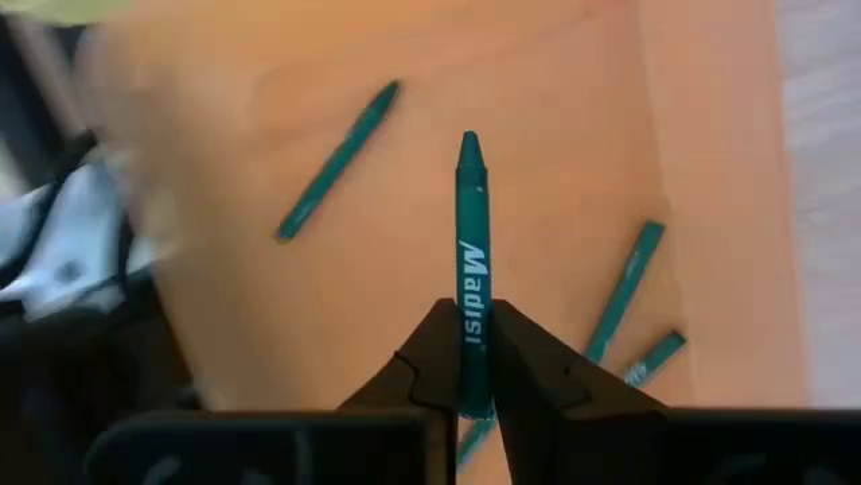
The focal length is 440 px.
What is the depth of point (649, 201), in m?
0.169
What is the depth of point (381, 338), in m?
0.206
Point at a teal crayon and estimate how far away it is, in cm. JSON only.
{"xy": [371, 116], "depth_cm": 17.8}
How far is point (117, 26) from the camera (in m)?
0.192
